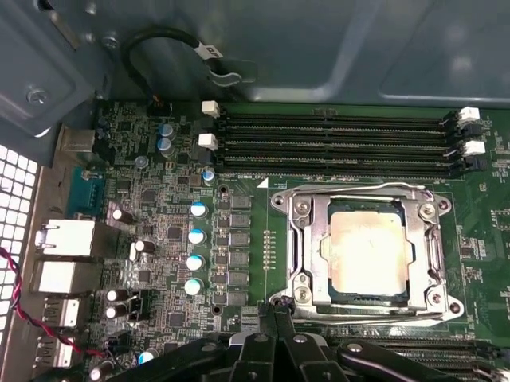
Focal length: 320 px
Q1. What's the grasp width for the cpu at pixel (370, 246)? (Unit: inches) Number only.
A1. 1.9

Q2. Report the depth value at the cpu at pixel (370, 246). (Unit: inches) Number only.
A2. 6.6

Q3. How far is the green motherboard at pixel (171, 200) from me, looking through this camera? (Unit: inches) Number only.
A3. 7.3

Q4. How much distance lies between the cpu at pixel (370, 246) and the green motherboard at pixel (171, 200), point to point? (Unit: inches) Number only.
A4. 4.5

